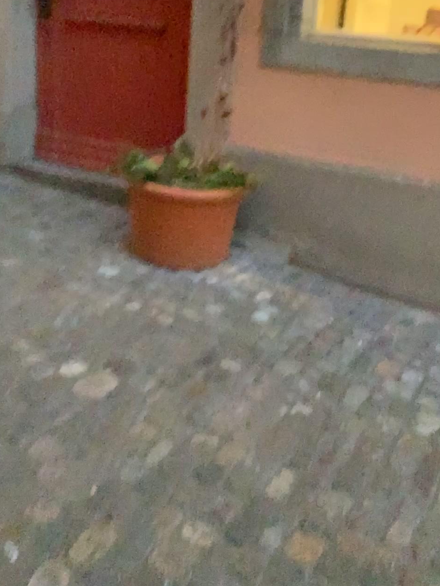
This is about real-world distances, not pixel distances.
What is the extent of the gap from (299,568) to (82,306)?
1.35 meters

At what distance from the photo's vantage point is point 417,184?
116 inches

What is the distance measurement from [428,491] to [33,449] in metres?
1.02

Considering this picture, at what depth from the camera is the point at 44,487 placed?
180cm

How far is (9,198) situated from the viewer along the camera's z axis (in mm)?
3743

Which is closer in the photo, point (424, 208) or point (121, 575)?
point (121, 575)

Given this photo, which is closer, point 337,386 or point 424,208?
point 337,386

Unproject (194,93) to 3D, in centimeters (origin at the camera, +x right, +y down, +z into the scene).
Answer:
(-12, -91, 335)

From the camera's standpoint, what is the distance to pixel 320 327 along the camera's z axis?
9.20 ft

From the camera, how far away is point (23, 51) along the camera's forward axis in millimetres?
3960

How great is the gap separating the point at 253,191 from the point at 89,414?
155 cm

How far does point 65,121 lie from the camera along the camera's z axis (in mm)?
4068

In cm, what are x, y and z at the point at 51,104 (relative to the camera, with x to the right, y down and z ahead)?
(-93, -104, 409)

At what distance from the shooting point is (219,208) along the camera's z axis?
3047 mm

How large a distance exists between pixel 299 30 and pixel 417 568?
7.29ft

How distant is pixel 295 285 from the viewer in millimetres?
3169

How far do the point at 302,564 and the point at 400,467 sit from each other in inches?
19.8

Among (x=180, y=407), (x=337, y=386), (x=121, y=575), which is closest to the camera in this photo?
(x=121, y=575)

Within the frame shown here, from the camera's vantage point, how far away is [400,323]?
2.92 meters

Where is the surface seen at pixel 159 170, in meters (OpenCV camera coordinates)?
(-0.26, -0.54, 3.24)

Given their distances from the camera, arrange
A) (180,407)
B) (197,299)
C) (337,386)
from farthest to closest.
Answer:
1. (197,299)
2. (337,386)
3. (180,407)

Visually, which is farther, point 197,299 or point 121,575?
point 197,299

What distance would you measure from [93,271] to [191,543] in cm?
153
